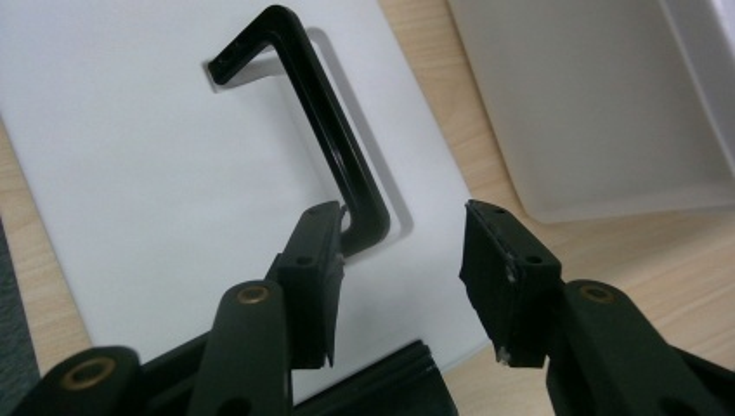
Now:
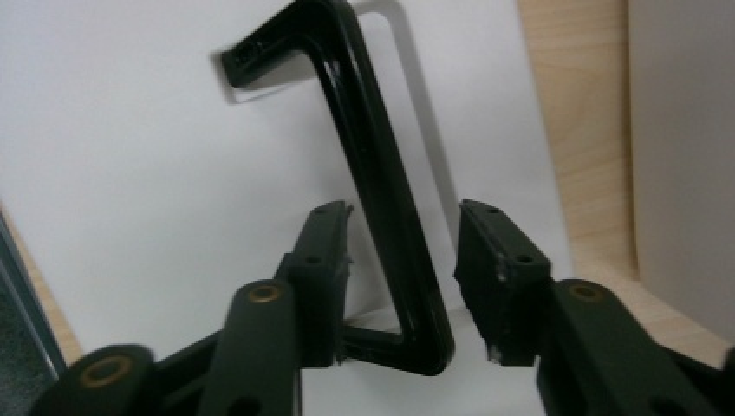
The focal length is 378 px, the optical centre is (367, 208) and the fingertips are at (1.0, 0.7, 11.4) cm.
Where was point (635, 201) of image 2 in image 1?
[505, 160]
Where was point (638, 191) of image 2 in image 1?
[505, 152]
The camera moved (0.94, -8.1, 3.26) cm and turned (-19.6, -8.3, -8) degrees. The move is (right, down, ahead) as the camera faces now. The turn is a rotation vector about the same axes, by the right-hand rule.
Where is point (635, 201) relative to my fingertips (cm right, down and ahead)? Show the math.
In image 1: (505, 160)
Lens distortion: small
With the camera's turn undone = (505, 160) rotated by (19.6, 8.3, 8) degrees = (607, 37)
Parallax in y = 37 - 201 = -164 px
Pixels from centre = 37 - 208 = -171 px
Depth = (focal length * move down - pixels from centre * move ahead) / parallax = (378 * (-8.1) - (-171) * 3.26) / (-164) = (-3061.8 - (-557.46)) / (-164) = -2504.34 / (-164) = 15.3 cm
Right of the camera = (x - centre x) * depth / focal length = (635 - 367) * 15.3 / 378 = 10.8 cm
Down from the camera = (y - centre y) * depth / focal length = (201 - 208) * 15.3 / 378 = -0.3 cm
Offset = (right, down, depth) - fingertips = (10.8, -0.3, 15.3) - (1.0, 0.7, 11.4) = (9.8, -1.0, 3.9) cm
Between the fingers? no
